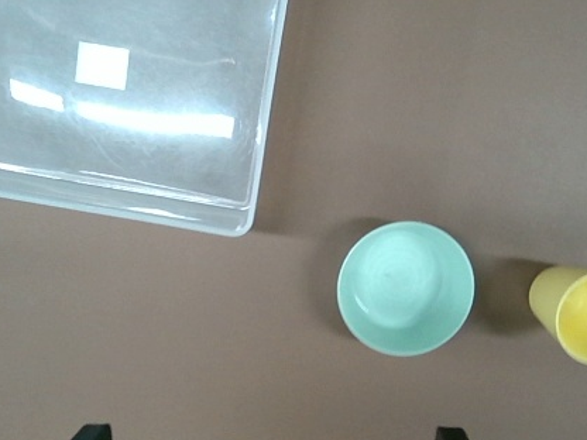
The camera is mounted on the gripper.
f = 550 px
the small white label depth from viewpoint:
48 centimeters
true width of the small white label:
5 centimeters
